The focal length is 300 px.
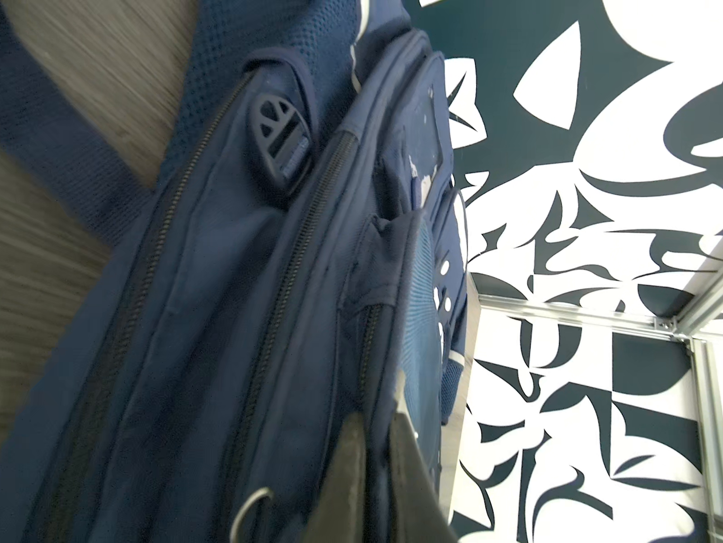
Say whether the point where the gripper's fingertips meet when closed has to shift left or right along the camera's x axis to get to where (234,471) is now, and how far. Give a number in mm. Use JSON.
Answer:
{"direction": "left", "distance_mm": 35}

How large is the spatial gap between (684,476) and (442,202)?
2.539ft

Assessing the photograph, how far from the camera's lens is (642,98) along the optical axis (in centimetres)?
31.0

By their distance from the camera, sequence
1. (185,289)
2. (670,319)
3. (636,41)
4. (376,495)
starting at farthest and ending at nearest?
(670,319)
(636,41)
(185,289)
(376,495)

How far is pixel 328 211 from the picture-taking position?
0.103 meters

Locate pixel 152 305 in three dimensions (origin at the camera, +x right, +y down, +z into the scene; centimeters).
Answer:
(-5.8, 0.9, 8.7)

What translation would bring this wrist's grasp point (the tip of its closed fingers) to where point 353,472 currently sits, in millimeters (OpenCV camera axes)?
(-4, -7, -29)

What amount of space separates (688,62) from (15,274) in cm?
49.8

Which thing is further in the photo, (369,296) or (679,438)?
(679,438)

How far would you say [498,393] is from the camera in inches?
30.31

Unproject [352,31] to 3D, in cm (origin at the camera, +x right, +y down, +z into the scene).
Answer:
(-0.4, -10.7, 14.1)

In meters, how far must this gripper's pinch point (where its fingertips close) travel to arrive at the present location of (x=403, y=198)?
0.096

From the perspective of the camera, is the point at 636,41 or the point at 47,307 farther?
the point at 636,41

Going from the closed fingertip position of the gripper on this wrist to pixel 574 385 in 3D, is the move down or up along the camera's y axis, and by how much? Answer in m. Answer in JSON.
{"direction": "down", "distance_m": 0.203}

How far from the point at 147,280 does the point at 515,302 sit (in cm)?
87.9

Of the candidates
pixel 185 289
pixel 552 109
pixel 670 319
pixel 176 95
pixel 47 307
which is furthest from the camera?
pixel 670 319

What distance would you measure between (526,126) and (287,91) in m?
0.375

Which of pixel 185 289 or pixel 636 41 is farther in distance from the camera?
pixel 636 41

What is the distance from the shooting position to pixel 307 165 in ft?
0.396

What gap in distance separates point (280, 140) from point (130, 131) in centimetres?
7.0

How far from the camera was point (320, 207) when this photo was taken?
0.334 ft

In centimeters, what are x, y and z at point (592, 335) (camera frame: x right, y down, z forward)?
(56.8, 14.5, 73.0)

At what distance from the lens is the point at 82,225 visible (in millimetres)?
119

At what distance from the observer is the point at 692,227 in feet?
1.425

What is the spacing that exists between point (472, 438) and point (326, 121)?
0.818 metres

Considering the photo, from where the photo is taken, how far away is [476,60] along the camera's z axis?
13.06 inches

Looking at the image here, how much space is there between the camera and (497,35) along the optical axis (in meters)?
0.304
